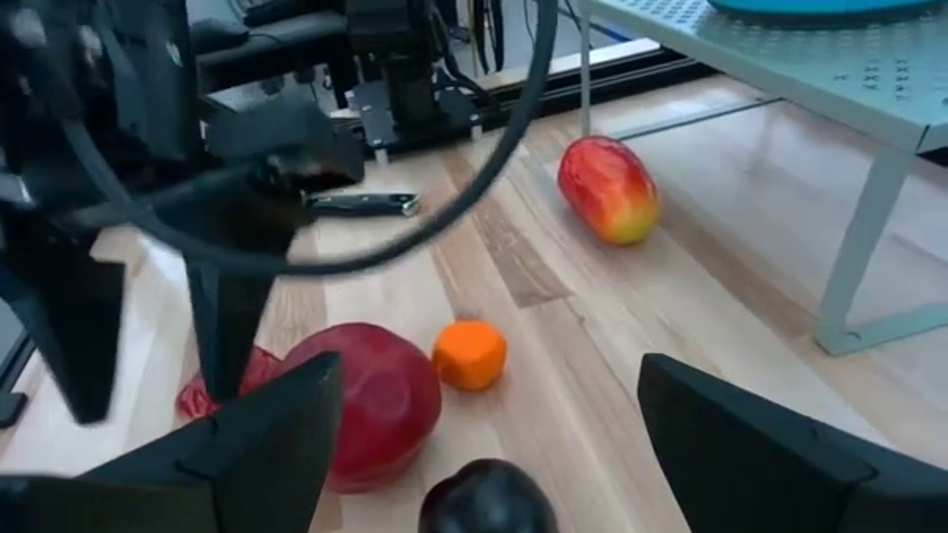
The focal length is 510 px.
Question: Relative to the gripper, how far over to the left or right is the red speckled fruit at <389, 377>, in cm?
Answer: 3.6 left

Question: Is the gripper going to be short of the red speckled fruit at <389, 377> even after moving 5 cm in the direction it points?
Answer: Yes

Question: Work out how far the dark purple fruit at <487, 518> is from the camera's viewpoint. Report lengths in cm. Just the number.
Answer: 19.7

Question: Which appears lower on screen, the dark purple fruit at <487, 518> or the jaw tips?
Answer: The dark purple fruit at <487, 518>

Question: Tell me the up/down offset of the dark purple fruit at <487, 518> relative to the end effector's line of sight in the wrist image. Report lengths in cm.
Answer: 9.7 down

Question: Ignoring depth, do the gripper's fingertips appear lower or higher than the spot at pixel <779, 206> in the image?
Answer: Lower

